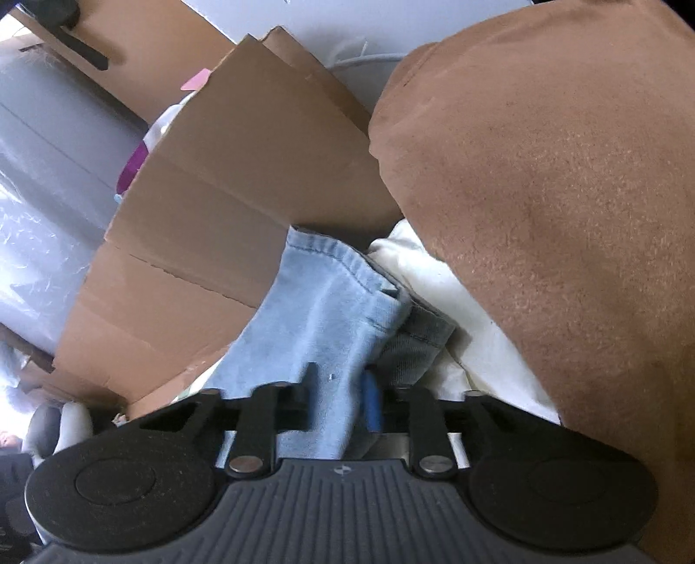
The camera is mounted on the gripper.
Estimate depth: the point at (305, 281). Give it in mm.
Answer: 294 mm.
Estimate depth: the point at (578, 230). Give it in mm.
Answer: 62 mm.
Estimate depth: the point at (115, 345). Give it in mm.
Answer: 416 mm.
